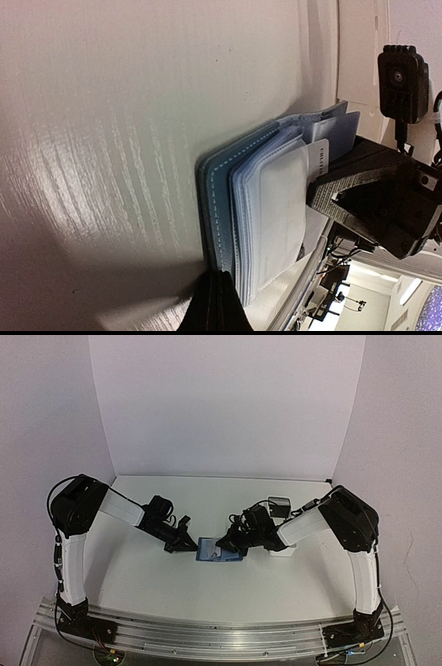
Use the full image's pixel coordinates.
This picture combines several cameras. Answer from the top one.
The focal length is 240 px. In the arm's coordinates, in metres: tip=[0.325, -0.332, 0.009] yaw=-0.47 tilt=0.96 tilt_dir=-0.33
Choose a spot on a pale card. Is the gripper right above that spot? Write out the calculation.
Pale card: pixel (319, 161)
Spot straight below the gripper: (206, 279)
Offset right in the image ~ 0.074 m
Offset up in the image ~ 0.040 m
Image right, in the arm's axes = (cos(yaw), sin(yaw)) = (cos(-0.47), sin(-0.47)) = (0.892, -0.453)
Image up, in the arm's axes = (-sin(yaw), cos(yaw)) = (0.453, 0.892)
Move = offset right * image right + offset up * image up = 0.074 * (0.892, -0.453) + 0.040 * (0.453, 0.892) = (0.084, 0.002) m
Goal = tip + move = (0.325, -0.332) + (0.084, 0.002) = (0.409, -0.330) m
Length of the move = sqrt(0.084**2 + 0.002**2) = 0.084 m
Lined up (within 0.02 m)? 0.084 >= 0.02, so no
